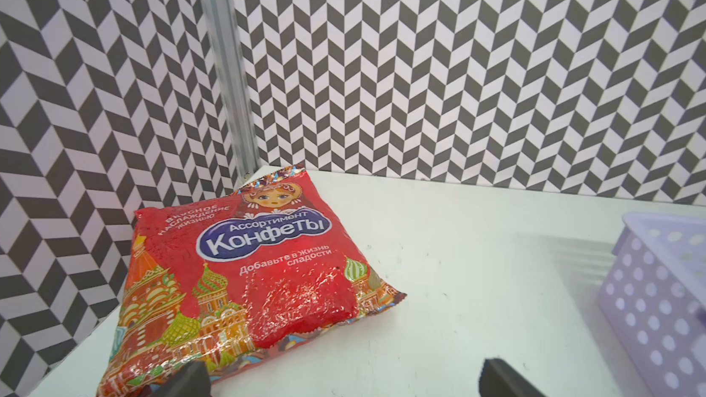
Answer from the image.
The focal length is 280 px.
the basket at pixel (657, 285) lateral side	right
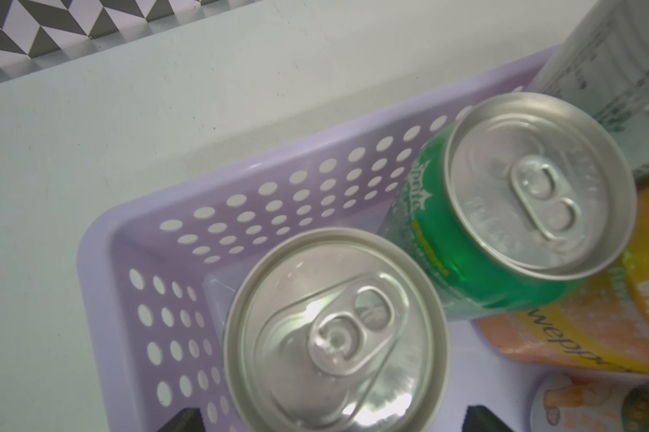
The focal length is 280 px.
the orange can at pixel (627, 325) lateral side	right
